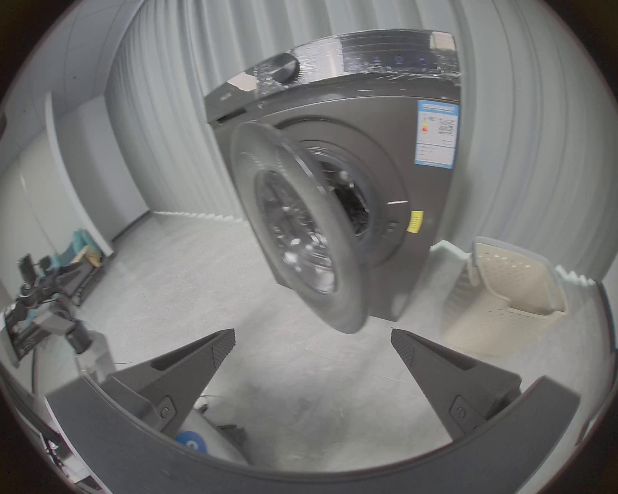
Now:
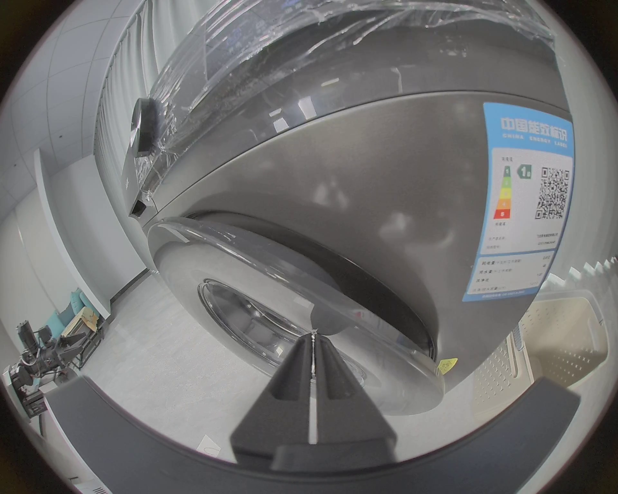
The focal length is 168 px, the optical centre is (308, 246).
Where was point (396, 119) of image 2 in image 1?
[390, 102]
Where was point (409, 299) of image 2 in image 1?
[392, 162]
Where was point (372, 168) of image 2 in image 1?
[383, 113]
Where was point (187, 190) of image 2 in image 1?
[302, 107]
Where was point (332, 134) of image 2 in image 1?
[374, 102]
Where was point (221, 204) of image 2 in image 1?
[322, 116]
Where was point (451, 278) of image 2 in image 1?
[406, 152]
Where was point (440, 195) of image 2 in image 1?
[400, 122]
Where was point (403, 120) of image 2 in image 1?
[392, 102]
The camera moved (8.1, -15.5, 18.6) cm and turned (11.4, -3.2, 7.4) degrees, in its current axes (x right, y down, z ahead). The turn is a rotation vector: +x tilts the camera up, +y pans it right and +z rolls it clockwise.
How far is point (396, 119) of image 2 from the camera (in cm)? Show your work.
Match in image 1: (390, 102)
Lens distortion: too large to triangulate
Depth: about 5.2 cm
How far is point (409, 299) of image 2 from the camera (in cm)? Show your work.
Match in image 1: (392, 162)
Lens distortion: too large to triangulate
Depth: about 10.2 cm
